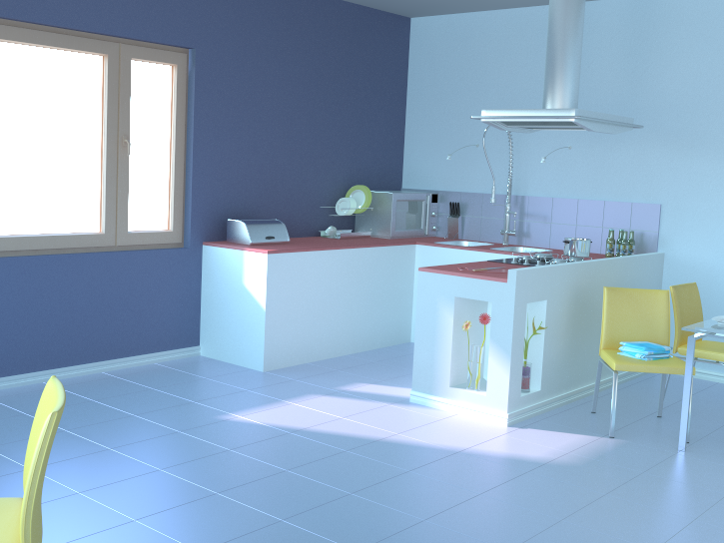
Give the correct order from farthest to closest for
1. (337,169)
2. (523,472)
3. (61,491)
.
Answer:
(337,169) > (523,472) > (61,491)

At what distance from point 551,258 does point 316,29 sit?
2359 mm

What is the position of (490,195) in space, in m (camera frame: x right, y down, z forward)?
(0.98, -0.58, 6.80)

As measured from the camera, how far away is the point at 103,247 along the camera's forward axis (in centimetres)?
521

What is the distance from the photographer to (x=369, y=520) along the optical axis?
128 inches

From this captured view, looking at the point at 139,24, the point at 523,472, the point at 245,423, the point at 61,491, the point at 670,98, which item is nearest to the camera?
the point at 61,491

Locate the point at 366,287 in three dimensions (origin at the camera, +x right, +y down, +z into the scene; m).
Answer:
(0.03, 0.11, 6.15)

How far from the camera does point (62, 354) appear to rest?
5.01 m

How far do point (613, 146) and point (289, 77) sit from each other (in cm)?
230

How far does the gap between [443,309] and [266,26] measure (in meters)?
2.46

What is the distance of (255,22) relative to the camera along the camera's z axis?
5864 millimetres

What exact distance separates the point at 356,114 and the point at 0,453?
393cm

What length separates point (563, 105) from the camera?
5.22 m

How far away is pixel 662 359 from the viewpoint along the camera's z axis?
180 inches

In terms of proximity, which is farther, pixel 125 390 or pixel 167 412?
pixel 125 390

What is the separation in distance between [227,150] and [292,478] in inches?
110

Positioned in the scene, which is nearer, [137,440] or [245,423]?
[137,440]

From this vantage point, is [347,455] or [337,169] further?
[337,169]

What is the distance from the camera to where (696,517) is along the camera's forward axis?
11.4 ft

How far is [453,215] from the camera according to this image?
6961mm

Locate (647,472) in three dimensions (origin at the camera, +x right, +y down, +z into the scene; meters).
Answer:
(1.26, 0.89, 3.98)

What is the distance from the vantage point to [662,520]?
343 centimetres

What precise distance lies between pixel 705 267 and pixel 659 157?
0.78 metres
